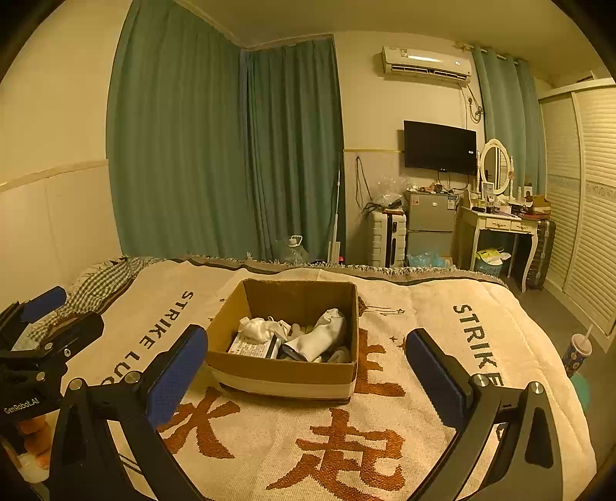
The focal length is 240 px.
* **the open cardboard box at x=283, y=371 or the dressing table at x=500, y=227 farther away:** the dressing table
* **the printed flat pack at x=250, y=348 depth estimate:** 0.34 meters
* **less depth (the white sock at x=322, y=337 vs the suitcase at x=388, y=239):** the white sock
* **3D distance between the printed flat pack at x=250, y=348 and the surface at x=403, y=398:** 0.25 meters
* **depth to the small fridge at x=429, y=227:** 1.64 meters
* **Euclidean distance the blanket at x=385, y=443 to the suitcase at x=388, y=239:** 1.63 meters
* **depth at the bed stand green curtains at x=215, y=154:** 1.57 meters
